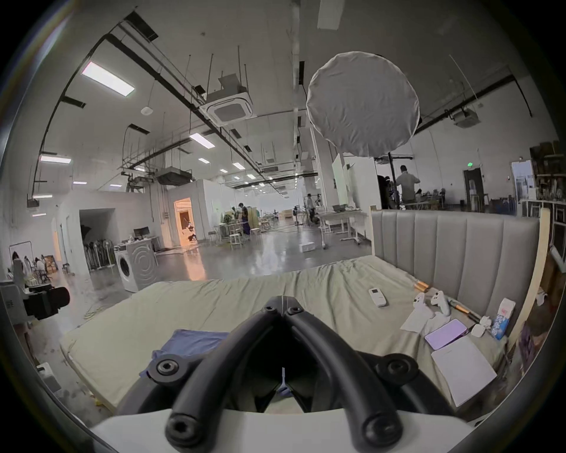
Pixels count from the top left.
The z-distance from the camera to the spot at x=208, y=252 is 5.2 m.
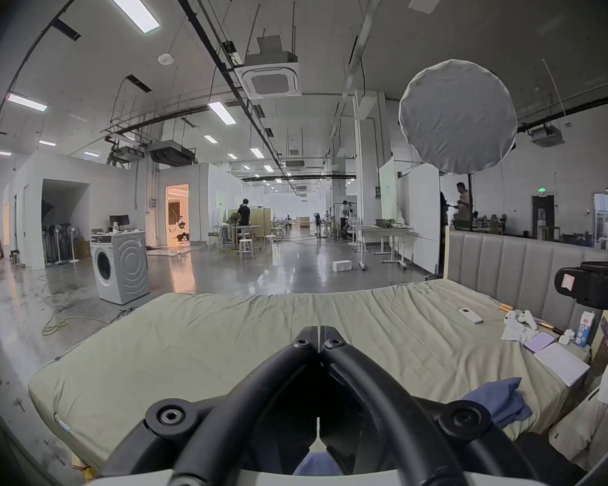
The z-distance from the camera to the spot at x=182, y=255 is 5.5 m.
